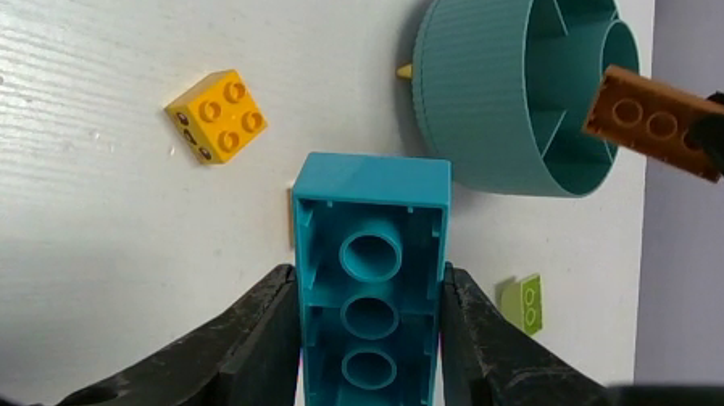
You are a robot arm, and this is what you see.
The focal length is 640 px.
Operator: If you cut out the orange lego near [640, 115] and the cyan lego near [371, 213] and pasted them in a row keeping their left-to-right order, which would be leftmost, the orange lego near [640, 115] or the cyan lego near [371, 213]?
Robot: the cyan lego
Operator: Tap the yellow lego near [218, 116] on its left side, camera view. Does the yellow lego near [218, 116] end up closer or farther, relative to the orange lego near [640, 115]?
Robot: closer
Operator: If the picture were flipped upside down, would the cyan lego near [371, 213] be below the orange lego near [640, 115]?
Robot: no
Operator: After a pan to centre the yellow lego near [218, 116] that stops halfway, on which side of centre does the yellow lego near [218, 116] remain, left or right?
Robot: left
Operator: For which would a laser rangefinder at the camera measure a longer light flight time: the orange lego near [640, 115] or the cyan lego near [371, 213]?
Robot: the orange lego
Operator: In a depth map coloured red for near and blue for far, would the orange lego near [640, 115] be redder than the cyan lego near [371, 213]?
Robot: no
